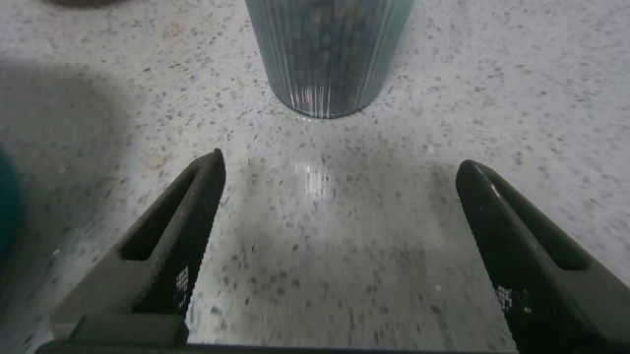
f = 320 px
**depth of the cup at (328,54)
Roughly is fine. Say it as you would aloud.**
Fourteen centimetres

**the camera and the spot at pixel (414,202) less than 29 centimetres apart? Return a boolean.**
True

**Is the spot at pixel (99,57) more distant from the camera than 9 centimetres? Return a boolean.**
True

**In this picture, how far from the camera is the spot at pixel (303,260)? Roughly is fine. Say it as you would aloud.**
Fifteen centimetres

